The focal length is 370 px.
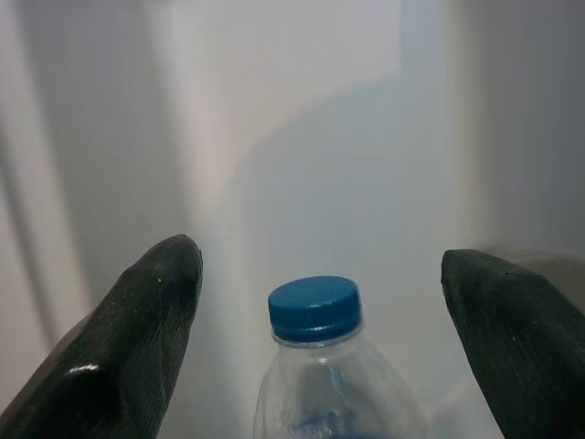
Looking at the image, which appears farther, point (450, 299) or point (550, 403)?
point (450, 299)

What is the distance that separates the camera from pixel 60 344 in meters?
0.06

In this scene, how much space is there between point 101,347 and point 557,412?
0.07m

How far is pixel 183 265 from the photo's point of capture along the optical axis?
84 mm

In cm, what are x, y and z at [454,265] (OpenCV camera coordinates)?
(4.1, 1.2, 9.5)

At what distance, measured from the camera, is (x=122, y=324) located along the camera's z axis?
6.2 centimetres

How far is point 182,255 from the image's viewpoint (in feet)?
0.28

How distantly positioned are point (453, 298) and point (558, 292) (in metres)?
0.03

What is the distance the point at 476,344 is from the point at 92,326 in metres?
0.08

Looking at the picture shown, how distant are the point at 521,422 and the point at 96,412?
0.07 meters

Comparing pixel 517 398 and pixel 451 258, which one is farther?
pixel 451 258

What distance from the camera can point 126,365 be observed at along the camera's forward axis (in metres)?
0.06

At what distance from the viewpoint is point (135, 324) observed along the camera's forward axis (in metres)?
0.06

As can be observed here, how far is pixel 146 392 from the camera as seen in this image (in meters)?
0.07

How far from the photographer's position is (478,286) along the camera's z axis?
0.08m

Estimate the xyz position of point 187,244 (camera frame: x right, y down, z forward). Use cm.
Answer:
(-2.7, 0.7, 9.5)
